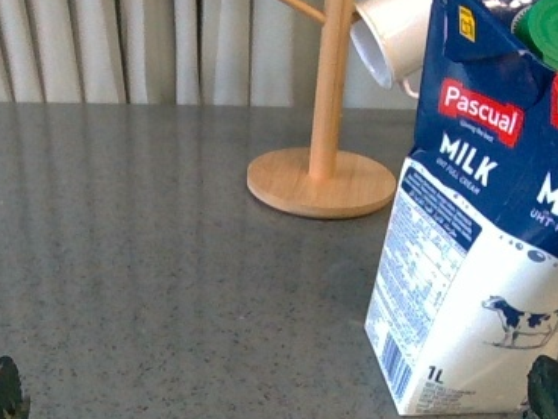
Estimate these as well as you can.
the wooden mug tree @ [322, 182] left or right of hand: Right
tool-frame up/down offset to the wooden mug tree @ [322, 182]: 14.7 cm down
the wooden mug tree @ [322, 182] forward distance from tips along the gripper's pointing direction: 39.2 cm
